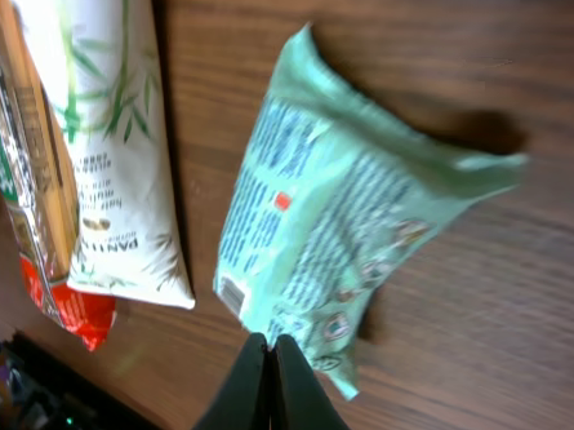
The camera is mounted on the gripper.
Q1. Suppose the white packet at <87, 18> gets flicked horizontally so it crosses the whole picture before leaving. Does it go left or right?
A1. right

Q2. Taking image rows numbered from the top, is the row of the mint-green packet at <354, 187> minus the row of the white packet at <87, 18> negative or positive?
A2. positive

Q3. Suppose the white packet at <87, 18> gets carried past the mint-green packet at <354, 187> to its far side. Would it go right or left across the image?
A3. right

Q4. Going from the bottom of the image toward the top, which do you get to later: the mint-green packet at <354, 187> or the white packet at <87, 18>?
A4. the white packet

